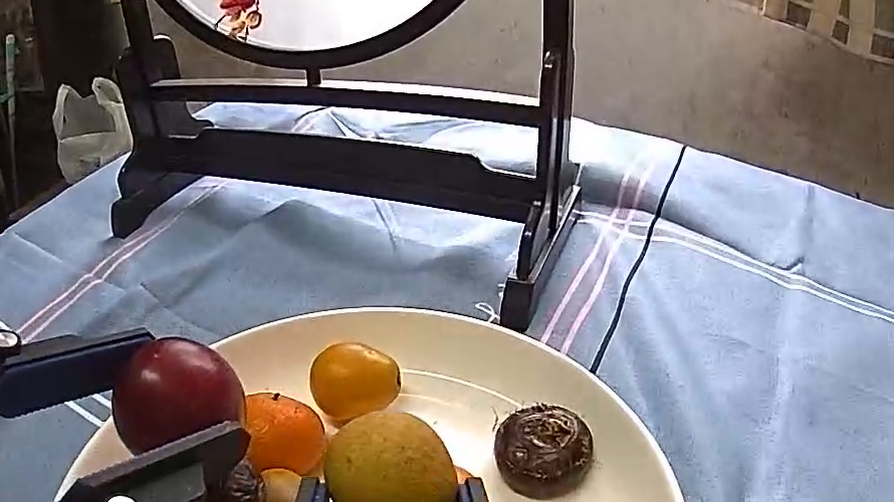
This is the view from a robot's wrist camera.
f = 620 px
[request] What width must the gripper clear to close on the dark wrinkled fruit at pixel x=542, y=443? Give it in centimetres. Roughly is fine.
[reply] Approximately 4 cm
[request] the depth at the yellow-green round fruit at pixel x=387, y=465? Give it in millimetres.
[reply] Approximately 115 mm
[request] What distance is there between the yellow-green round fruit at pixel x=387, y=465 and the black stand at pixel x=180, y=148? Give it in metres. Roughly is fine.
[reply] Approximately 0.47 m
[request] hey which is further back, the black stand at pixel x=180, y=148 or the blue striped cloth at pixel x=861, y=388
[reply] The black stand
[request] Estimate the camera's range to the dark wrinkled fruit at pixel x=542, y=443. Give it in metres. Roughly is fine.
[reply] Approximately 0.25 m
